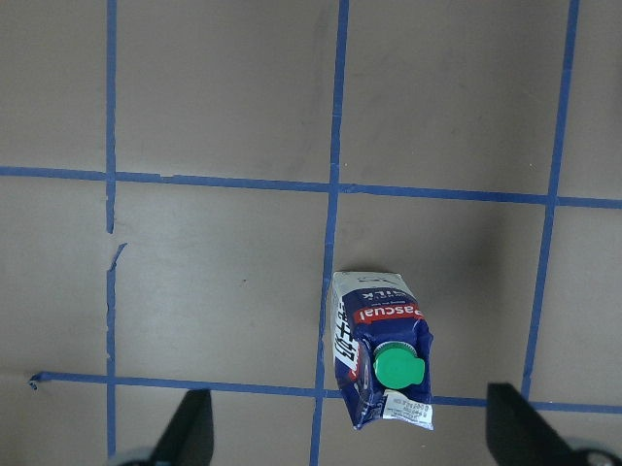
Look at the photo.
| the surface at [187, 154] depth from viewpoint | 49 centimeters. |
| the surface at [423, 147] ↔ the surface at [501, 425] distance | 38 centimeters. |
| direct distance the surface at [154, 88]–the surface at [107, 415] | 38 centimeters. |
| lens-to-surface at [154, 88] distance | 48 centimeters. |
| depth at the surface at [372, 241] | 50 centimeters. |
